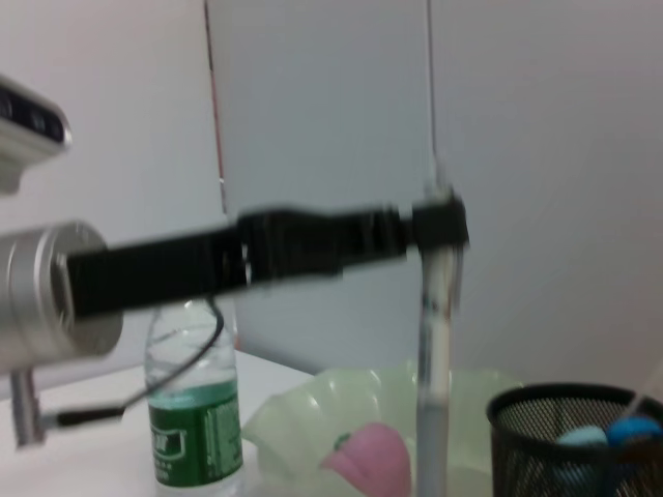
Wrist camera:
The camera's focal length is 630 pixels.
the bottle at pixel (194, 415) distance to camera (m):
0.401
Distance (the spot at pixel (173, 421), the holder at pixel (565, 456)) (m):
0.245
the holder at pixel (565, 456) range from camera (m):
0.260
